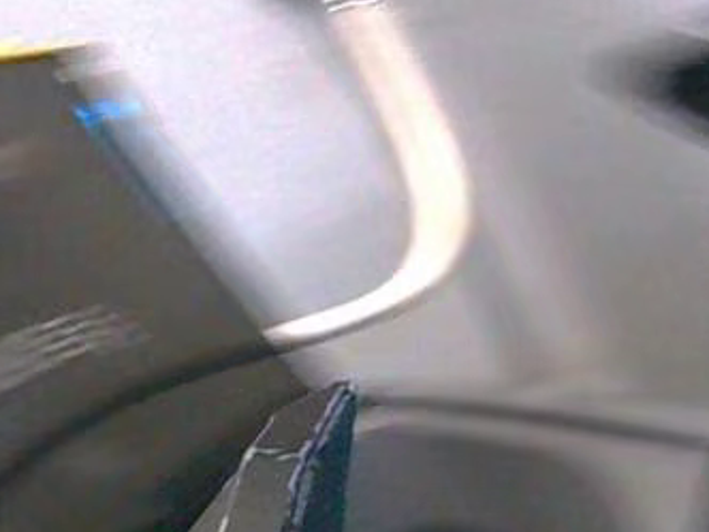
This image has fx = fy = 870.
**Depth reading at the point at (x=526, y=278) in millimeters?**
857 millimetres.

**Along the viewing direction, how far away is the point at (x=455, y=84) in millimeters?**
811 millimetres.

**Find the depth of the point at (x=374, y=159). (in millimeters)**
767 millimetres.

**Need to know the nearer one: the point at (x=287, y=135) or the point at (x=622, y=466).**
The point at (x=622, y=466).

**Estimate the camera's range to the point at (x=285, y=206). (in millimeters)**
720 millimetres.

